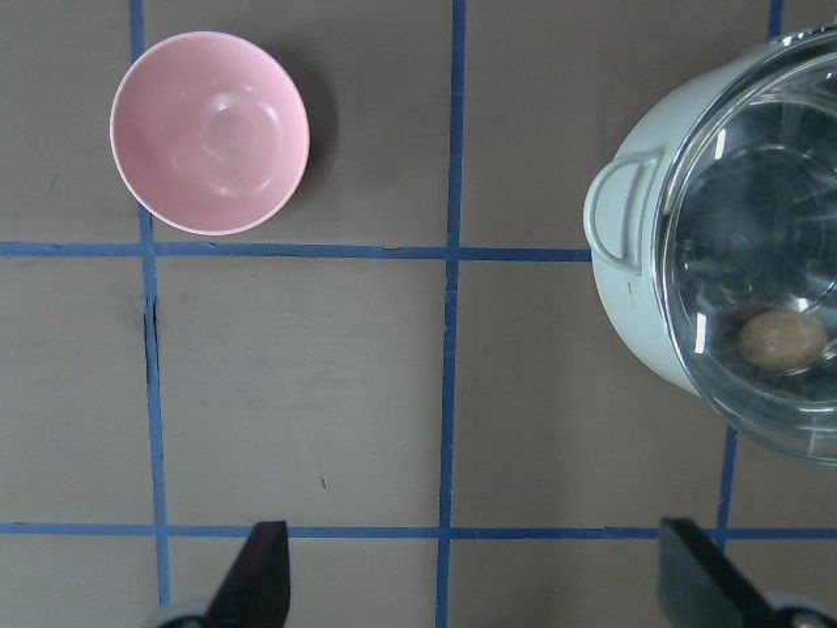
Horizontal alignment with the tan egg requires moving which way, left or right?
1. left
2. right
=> 2
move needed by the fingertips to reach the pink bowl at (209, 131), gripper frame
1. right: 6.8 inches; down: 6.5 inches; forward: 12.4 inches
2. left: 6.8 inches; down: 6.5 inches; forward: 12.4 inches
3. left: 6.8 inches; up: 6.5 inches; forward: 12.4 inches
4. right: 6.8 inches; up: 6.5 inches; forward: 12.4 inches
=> 3
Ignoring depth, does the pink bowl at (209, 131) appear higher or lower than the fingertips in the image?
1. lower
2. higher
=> 2
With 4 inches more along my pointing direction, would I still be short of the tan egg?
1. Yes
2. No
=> 1
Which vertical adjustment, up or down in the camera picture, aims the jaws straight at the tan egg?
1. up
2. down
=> 1
